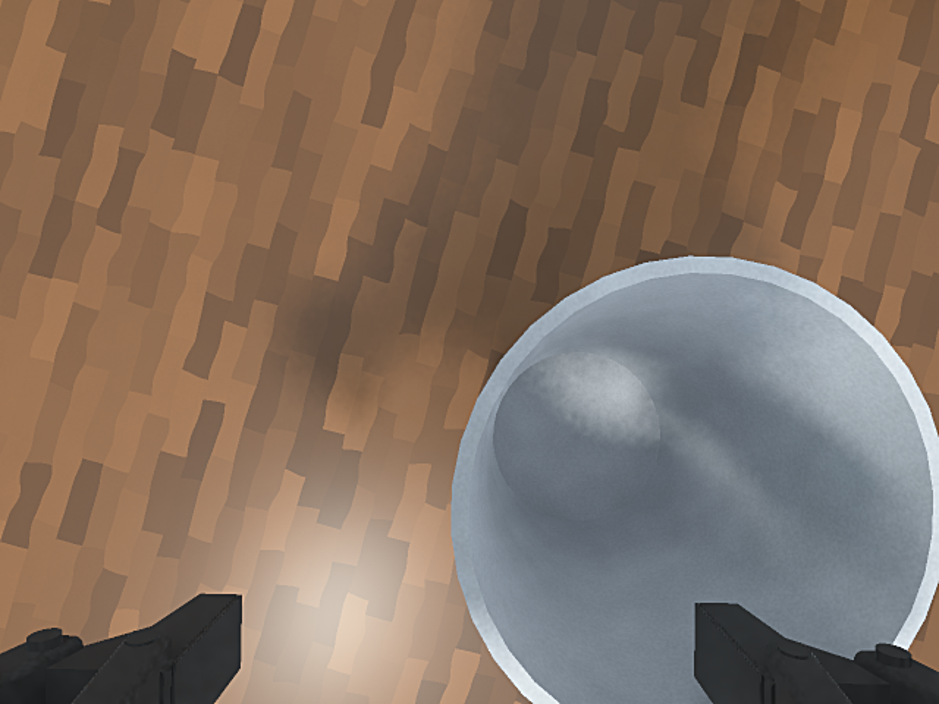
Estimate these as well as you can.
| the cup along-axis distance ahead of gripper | 6.5 cm |
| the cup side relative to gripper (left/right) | right |
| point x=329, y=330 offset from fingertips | left by 4.8 cm / up by 6.3 cm / forward by 8.5 cm |
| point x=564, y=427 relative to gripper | right by 3.2 cm / up by 3.0 cm / forward by 8.6 cm |
